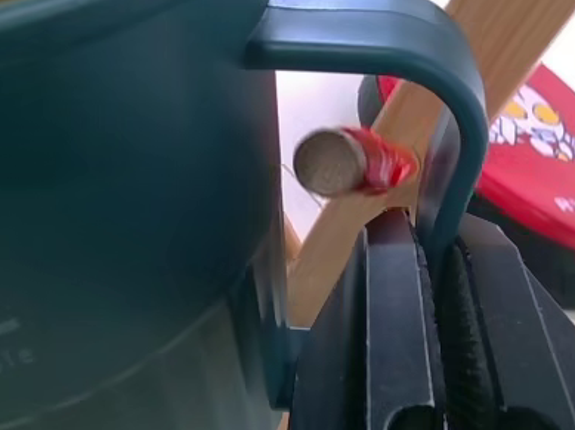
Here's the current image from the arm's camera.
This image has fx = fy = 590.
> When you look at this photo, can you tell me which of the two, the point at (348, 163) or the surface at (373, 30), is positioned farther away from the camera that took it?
point at (348, 163)
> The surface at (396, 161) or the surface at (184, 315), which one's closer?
surface at (184, 315)
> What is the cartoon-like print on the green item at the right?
The item at the right with the print is red, not green, and its print is a white and yellow design.
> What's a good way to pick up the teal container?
Grip it firmly by its handle.
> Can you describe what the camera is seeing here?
A dark teal container with a handle fills the left side of the view, and black gripper fingers are at its handle. Behind it are light wooden bars and a small cylinder with a red side and a dull, brownish end. On the right there is a red item with a white and yellow cartoon-like print, against a pale background.
